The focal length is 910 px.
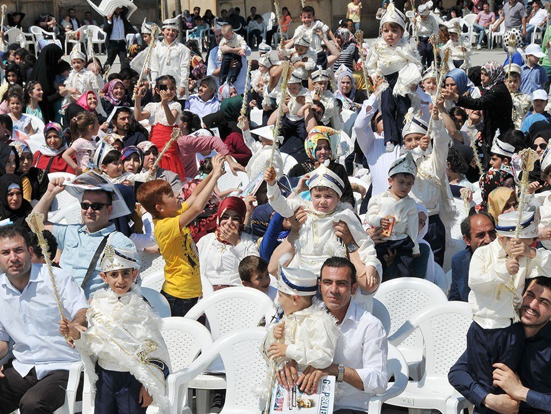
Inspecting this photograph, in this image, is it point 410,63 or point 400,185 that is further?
point 410,63

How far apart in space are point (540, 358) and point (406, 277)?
1873 millimetres

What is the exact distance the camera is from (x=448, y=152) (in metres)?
8.31

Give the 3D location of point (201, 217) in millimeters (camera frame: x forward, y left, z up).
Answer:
(7336, 599, -83)

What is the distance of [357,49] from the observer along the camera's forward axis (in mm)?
14867

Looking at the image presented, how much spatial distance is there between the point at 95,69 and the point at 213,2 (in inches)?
552

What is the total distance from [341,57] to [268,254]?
8121mm

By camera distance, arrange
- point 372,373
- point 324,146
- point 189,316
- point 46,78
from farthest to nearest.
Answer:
point 46,78
point 324,146
point 189,316
point 372,373

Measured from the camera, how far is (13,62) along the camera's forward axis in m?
15.9

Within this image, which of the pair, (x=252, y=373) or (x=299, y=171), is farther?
(x=299, y=171)

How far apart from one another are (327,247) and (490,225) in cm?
125

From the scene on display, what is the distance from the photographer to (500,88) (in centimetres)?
980

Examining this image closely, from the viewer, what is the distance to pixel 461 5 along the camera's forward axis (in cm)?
2459

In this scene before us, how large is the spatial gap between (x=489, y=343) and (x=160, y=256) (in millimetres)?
3471

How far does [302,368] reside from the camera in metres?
4.72

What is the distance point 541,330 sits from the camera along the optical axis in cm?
448

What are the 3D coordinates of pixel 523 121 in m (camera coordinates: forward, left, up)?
(10.32, -2.83, 0.97)

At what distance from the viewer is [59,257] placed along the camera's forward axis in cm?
664

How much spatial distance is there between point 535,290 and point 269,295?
2.33 meters

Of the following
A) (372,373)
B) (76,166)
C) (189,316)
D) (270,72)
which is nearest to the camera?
(372,373)

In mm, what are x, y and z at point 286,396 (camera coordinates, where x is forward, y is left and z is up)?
(4769, -56, -998)

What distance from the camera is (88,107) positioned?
1169cm
